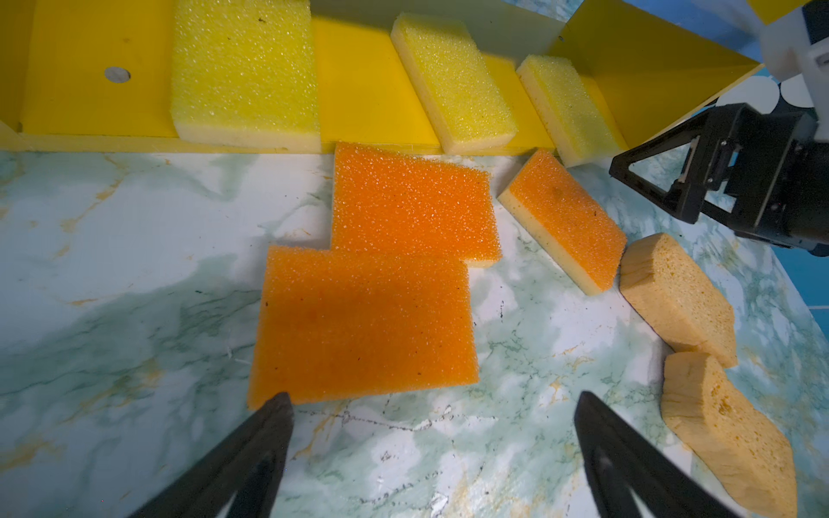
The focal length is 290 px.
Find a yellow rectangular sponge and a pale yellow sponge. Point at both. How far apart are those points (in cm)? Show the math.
Yellow rectangular sponge: at (709, 414), depth ≈ 22.3 cm
Pale yellow sponge: at (243, 92), depth ≈ 15.6 cm
Offset across the image ≈ 37.5 cm
Depth offset = 22.3 - 15.6 = 6.7 cm
Straight-line distance = √(offset across the image² + depth offset²) = √(37.5² + 6.7²) = 38.1 cm
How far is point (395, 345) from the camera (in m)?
0.162
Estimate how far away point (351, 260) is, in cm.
16.8
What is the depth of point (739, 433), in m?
0.228
